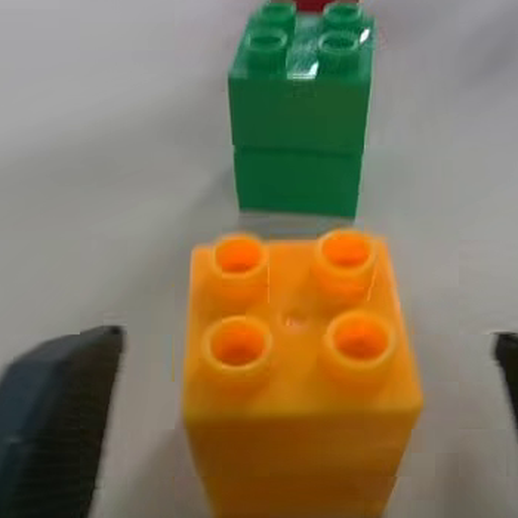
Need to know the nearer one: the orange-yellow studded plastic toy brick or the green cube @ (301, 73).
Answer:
the orange-yellow studded plastic toy brick
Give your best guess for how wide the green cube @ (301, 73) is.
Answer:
approximately 0.033 m
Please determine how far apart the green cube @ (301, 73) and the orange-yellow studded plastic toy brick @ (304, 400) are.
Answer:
approximately 0.087 m
